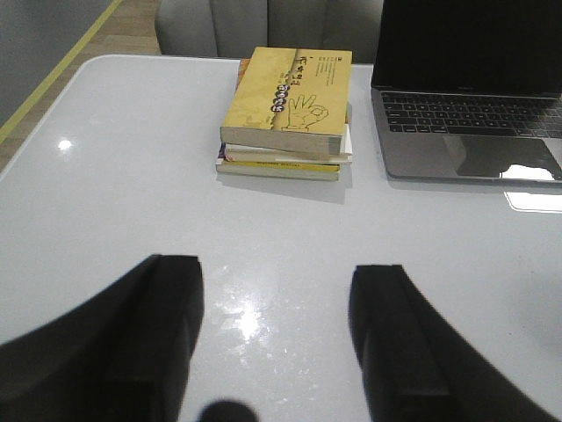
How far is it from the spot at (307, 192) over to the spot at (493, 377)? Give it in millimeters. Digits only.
450
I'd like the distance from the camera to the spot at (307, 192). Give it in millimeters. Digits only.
521
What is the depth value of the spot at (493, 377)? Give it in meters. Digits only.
0.07
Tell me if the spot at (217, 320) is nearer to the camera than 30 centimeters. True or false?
false
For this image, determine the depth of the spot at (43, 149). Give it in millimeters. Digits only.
568
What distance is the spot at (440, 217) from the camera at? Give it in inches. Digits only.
20
